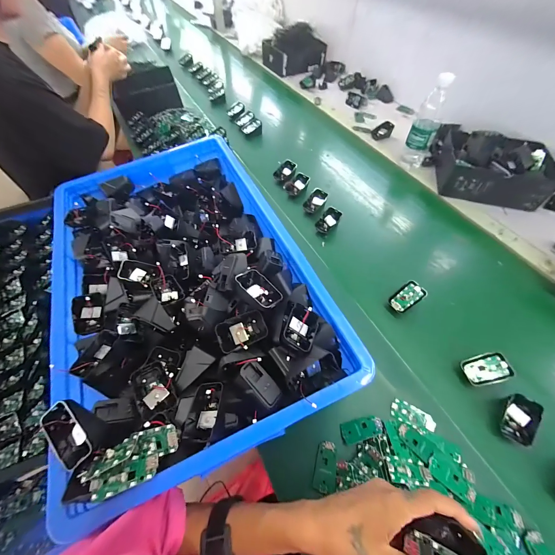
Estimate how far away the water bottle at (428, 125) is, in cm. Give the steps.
Endpoints: (445, 72), (410, 167)
Real size ≈ 27.5 cm
Size in pixels = √((445 − 410)² + (167 − 72)²) = 101 px
Focal length ≈ 260 px
Depth = focal length × real size / size in pixels = 260 × 27.5 / 101 = 70.8 cm
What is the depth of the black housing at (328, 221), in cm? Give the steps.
Endpoints: (337, 209), (318, 234)
Real size ≈ 7.6 cm
Size in pixels = √((337 − 318)² + (234 − 209)²) = 31 px
Depth = focal length × real size / size in pixels = 260 × 7.6 / 31 = 63.7 cm
